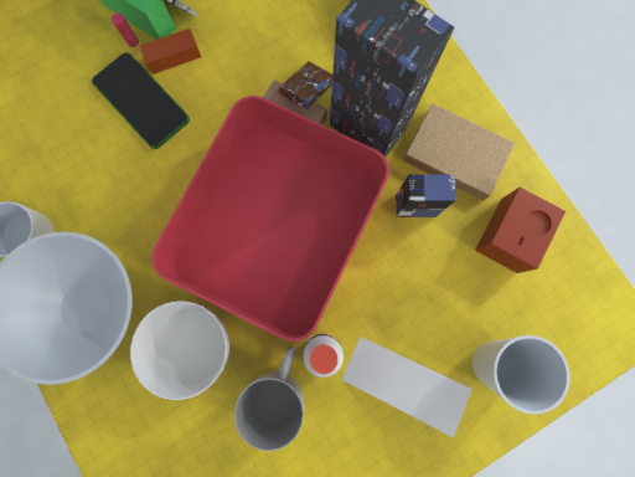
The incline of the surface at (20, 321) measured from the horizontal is 51 degrees.
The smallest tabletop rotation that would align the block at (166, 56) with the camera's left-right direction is 21 degrees.
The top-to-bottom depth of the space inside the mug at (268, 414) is 9cm.
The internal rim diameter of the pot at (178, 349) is 11cm.
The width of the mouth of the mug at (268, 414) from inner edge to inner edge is 7cm.
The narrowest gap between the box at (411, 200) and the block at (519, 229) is 7cm.
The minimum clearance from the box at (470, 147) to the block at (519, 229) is 2cm.
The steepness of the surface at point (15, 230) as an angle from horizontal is 0 degrees.
